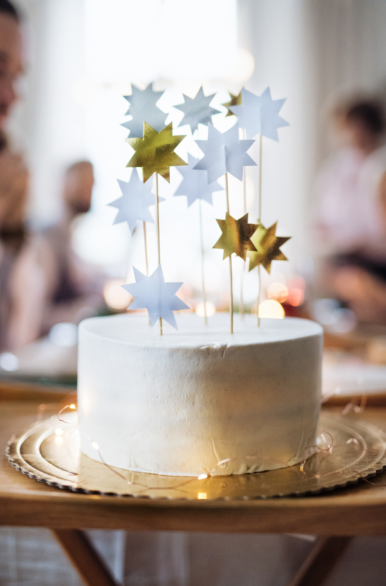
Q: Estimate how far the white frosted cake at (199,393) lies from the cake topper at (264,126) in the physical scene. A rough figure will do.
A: 246 millimeters
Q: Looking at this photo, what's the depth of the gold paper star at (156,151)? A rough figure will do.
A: 663 millimeters
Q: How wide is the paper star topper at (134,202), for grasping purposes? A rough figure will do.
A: 48 millimeters
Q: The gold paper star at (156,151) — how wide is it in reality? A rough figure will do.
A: 46 millimeters
